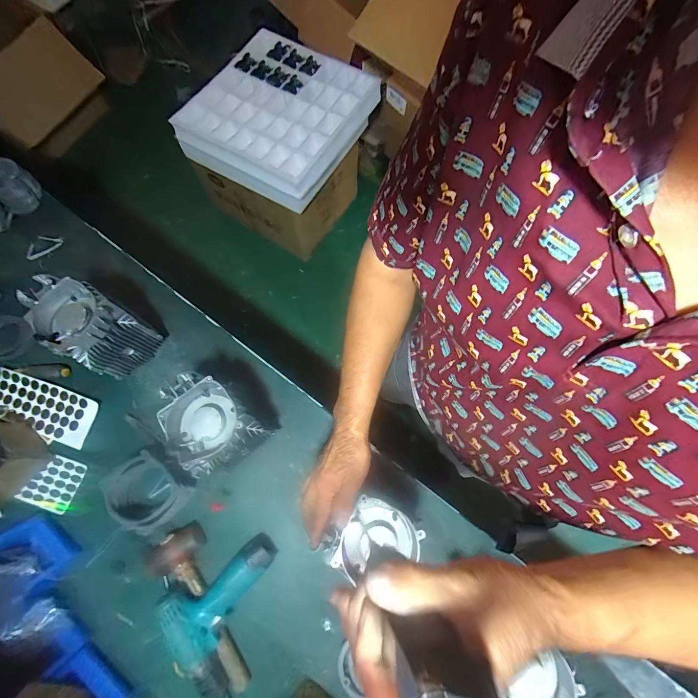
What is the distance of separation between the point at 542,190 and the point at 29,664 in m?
0.920

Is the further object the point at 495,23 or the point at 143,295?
the point at 143,295

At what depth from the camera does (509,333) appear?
223 mm

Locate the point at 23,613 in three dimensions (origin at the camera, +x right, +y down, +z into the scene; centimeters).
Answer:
(-53.1, 43.0, 54.1)

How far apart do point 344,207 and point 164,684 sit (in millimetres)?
1851

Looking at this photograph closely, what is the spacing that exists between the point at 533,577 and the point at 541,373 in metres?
0.139

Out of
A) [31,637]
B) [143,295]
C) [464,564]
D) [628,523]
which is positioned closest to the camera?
[464,564]

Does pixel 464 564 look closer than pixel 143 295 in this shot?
Yes

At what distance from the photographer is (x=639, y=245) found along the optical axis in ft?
0.471

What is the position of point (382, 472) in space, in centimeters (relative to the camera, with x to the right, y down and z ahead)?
(7.2, 26.9, 72.2)

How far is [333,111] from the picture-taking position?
1166mm

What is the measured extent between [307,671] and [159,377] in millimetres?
639

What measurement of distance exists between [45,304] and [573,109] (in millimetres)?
775

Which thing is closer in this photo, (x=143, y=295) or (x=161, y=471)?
(x=161, y=471)

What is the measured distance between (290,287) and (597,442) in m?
1.502

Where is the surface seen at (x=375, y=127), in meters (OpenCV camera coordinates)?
(0.136, -1.150, 1.725)

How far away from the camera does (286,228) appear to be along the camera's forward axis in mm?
1639

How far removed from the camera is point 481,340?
0.818 feet

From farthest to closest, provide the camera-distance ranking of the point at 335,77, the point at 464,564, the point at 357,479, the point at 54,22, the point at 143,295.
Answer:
the point at 54,22, the point at 335,77, the point at 143,295, the point at 357,479, the point at 464,564

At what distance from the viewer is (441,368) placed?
1.111 ft

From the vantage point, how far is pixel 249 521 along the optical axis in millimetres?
659

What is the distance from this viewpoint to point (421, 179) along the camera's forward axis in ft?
0.911

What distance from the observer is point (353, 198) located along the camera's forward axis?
1856mm
